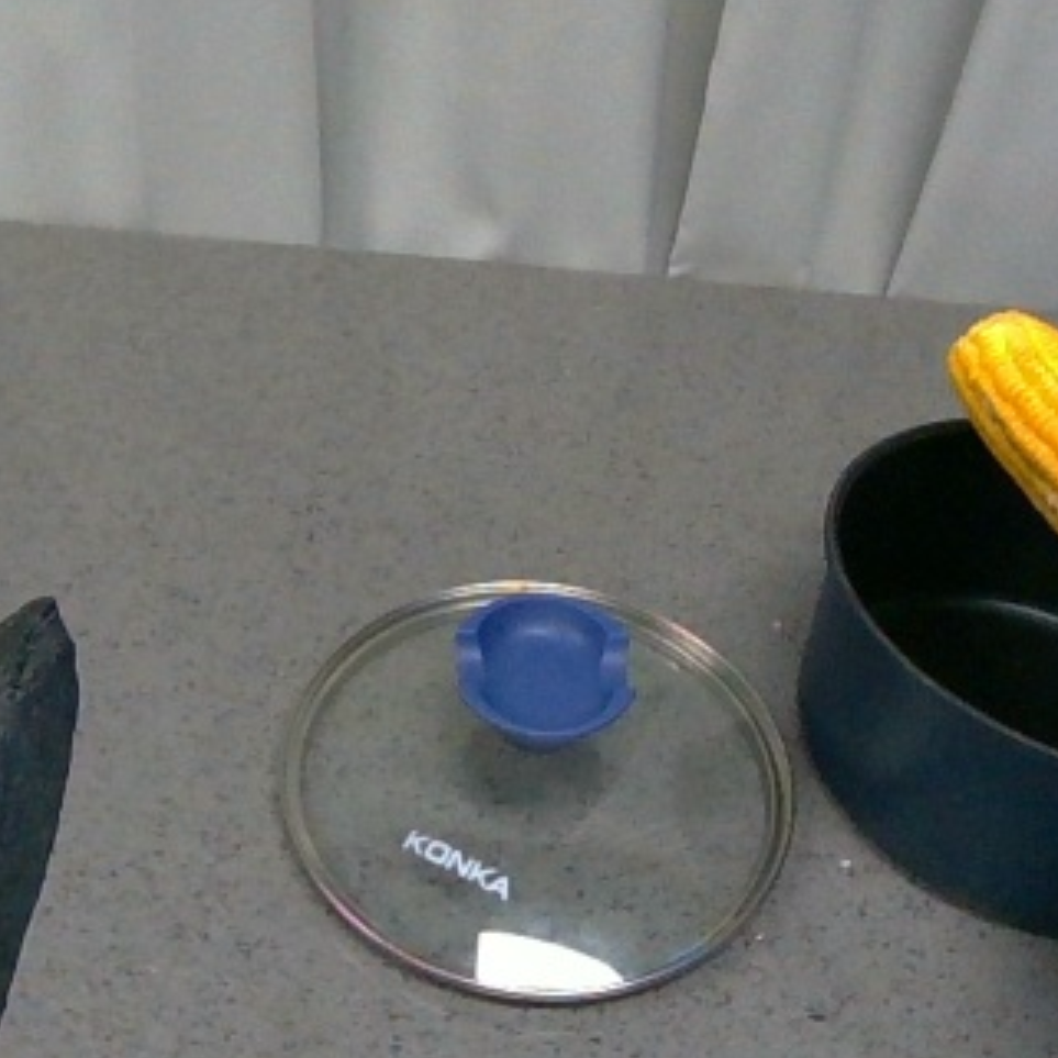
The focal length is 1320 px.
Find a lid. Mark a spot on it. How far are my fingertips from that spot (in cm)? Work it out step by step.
Where the fingertips would meet: at (624, 649), depth ≈ 10.2 cm
Lid: at (542, 786), depth ≈ 43.9 cm
Forward = object depth − fingertip depth = 43.9 − 10.2 = 33.7 cm
Right of the fingertips ≈ 0.7 cm
Down from the fingertips ≈ 10.7 cm
Straight-line distance = √(forward² + right² + down²) = √(33.7² + 0.7² + 10.7²) = 35.4 cm
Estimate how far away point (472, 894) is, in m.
0.40
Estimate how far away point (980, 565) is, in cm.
51.2
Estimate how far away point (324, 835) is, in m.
0.42
